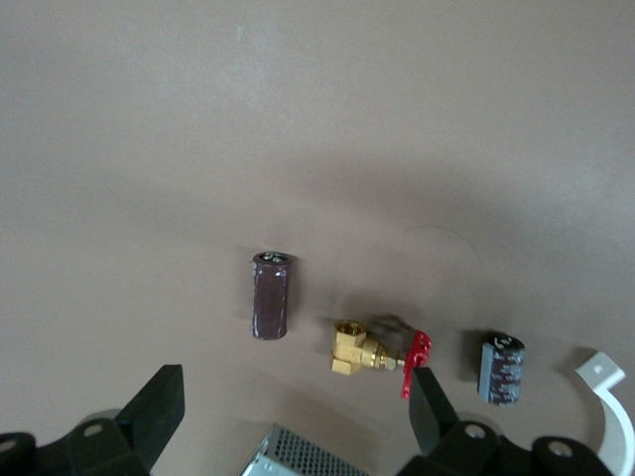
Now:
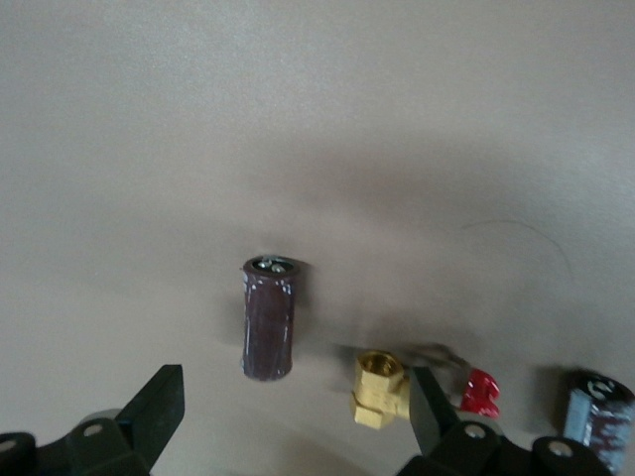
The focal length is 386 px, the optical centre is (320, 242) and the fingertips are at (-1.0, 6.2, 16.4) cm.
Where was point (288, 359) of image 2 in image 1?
[284, 327]
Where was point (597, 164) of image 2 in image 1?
[498, 186]
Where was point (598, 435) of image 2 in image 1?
[499, 373]
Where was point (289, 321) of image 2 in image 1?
[285, 300]
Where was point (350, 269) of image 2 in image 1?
[328, 260]
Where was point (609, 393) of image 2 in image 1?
[507, 344]
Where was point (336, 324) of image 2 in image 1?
[318, 301]
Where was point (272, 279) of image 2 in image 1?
[273, 266]
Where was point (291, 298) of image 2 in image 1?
[286, 280]
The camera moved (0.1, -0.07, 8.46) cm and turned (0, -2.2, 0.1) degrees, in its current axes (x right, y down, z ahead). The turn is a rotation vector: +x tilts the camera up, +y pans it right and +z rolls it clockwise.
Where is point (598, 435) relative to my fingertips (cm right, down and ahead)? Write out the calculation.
Same point in image 1: (499, 373)
Lens distortion: small
Corrected for the turn = (499, 373) rotated by (0, 2.2, -0.1) degrees = (518, 375)
Parallax in x = 518 - 598 = -80 px
Pixels from centre = 518 - 320 = 198 px
Depth = (focal length * move right - pixels from centre * move ahead) / parallax = (386 * 0.1 - 198 * 8.46) / (-80) = (38.6 - 1675.08) / (-80) = -1636.48 / (-80) = 20.5 cm
Right of the camera ≈ 14.9 cm
Down from the camera ≈ 10.4 cm
Offset = (right, down, depth) - fingertips = (14.9, 10.4, 20.5) - (-1.0, 6.2, 16.4) = (15.9, 4.2, 4.1) cm
Between the fingers? no
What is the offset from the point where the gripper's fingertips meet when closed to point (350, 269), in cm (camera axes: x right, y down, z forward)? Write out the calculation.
Same point in image 1: (328, 260)
Lens distortion: small
Corrected for the turn = (328, 260) rotated by (0, 2.2, -0.1) degrees = (343, 260)
Parallax in y = 260 - 269 = -9 px, too small to triangulate
Estimated depth ≈ 21.3 cm
Right of the camera = (x - centre x) * depth / focal length = (350 - 320) * 21.3 / 386 = 1.7 cm
Down from the camera = (y - centre y) * depth / focal length = (269 - 242) * 21.3 / 386 = 1.5 cm
Offset = (right, down, depth) - fingertips = (1.7, 1.5, 21.3) - (-1.0, 6.2, 16.4) = (2.7, -4.7, 4.9) cm
Between the fingers? no
